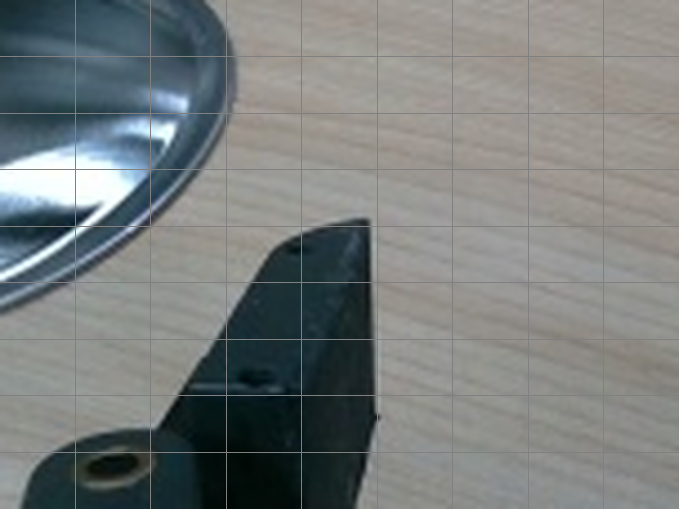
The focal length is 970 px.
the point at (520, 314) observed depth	204 millimetres
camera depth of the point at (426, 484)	183 millimetres
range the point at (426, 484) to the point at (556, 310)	47 millimetres
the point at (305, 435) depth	76 millimetres
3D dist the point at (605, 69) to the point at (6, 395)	162 millimetres
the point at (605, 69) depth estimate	250 millimetres
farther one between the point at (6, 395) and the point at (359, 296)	the point at (6, 395)
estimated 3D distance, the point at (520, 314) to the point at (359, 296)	111 millimetres
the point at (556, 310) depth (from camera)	203 millimetres
